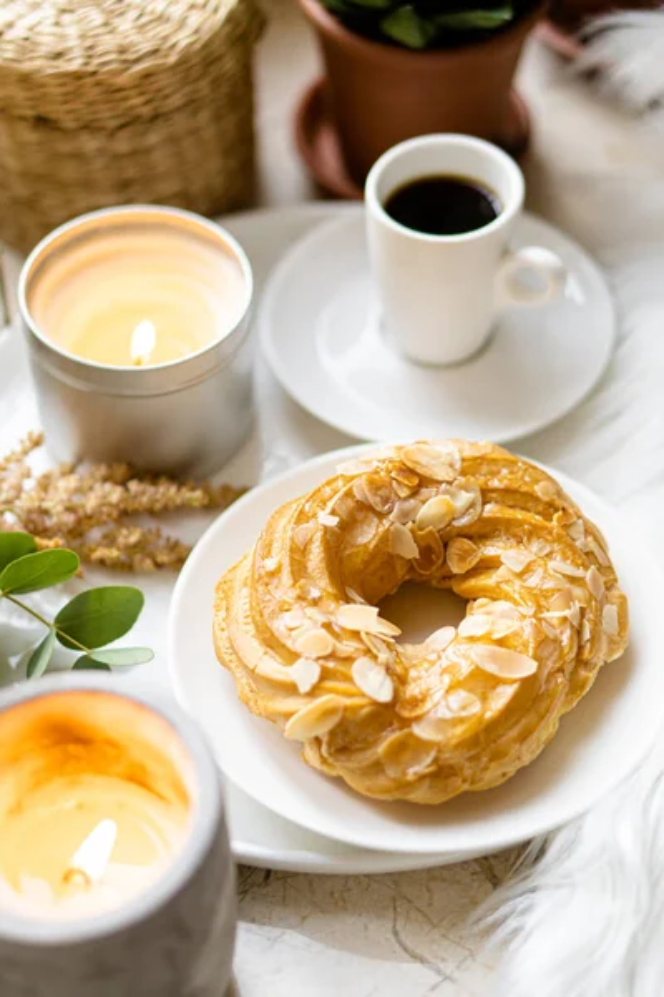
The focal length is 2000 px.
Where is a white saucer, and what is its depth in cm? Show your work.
Pixel: (409, 392)
Edges: (263, 333), (608, 359)
Span in pixels = √((608 − 263)² + (359 − 333)²) = 346 px
Real span ≈ 11.1 cm
Depth = focal length × real span / span in pixels = 2000 × 11.1 / 346 = 64.2 cm
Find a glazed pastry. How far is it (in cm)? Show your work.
Pixel: (447, 677)
Edges: (228, 667), (613, 570)
Span in pixels = √((613 − 228)² + (667 − 570)²) = 397 px
Real span ≈ 10.6 cm
Depth = focal length × real span / span in pixels = 2000 × 10.6 / 397 = 53.4 cm
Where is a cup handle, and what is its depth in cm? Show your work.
Pixel: (530, 276)
Edges: (497, 289), (565, 266)
Span in pixels = √((565 − 497)² + (289 − 266)²) = 72 px
Real span ≈ 2.3 cm
Depth = focal length × real span / span in pixels = 2000 × 2.3 / 72 = 63.9 cm
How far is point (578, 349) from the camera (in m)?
0.644
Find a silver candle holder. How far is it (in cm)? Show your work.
Pixel: (128, 392)
Edges: (92, 213), (181, 476)
Span in pixels = √((181 − 92)² + (476 − 213)²) = 278 px
Real span ≈ 8.2 cm
Depth = focal length × real span / span in pixels = 2000 × 8.2 / 278 = 59.0 cm
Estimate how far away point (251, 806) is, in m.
0.541
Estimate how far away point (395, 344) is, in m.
0.649
